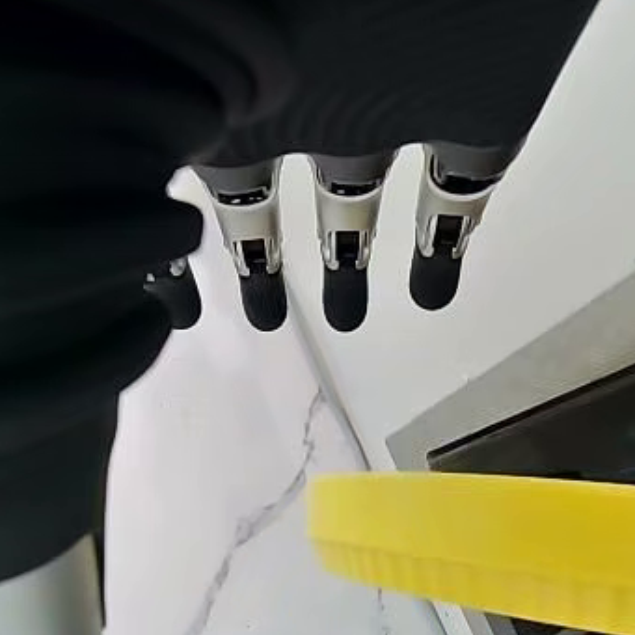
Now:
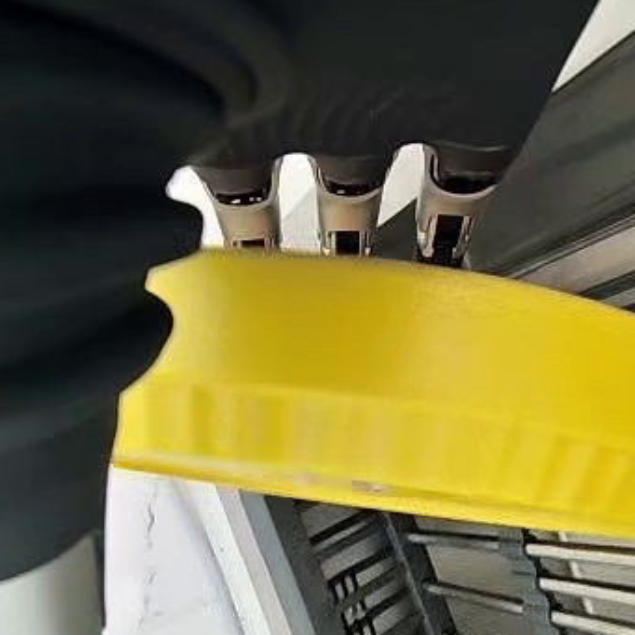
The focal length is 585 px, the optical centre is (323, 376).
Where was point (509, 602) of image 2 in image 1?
out of view
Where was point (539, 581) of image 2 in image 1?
out of view
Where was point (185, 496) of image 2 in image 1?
hidden
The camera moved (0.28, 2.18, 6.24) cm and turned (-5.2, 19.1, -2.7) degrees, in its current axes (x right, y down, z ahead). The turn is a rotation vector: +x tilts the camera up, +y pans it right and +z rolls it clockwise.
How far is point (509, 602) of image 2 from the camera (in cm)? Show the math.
Same point in image 1: out of view, so can't triangulate
Estimated depth ~ 35.0 cm
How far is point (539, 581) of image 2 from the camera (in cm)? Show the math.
Same point in image 1: out of view, so can't triangulate
Estimated depth ~ 29.9 cm
